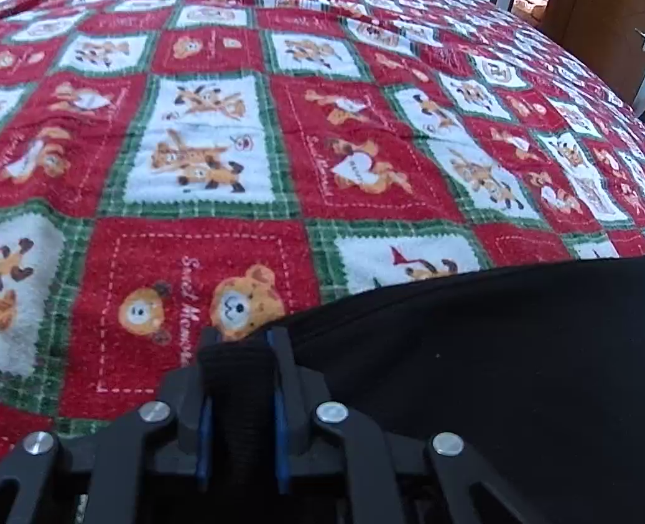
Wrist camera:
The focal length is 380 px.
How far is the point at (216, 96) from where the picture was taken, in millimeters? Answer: 236 millimeters
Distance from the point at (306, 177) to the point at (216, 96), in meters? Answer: 0.100 meters
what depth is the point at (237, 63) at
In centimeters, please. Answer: 27.6 centimeters
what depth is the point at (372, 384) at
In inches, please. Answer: 4.6 inches
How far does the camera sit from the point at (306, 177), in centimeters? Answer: 19.8 centimeters
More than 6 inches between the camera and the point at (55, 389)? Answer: no
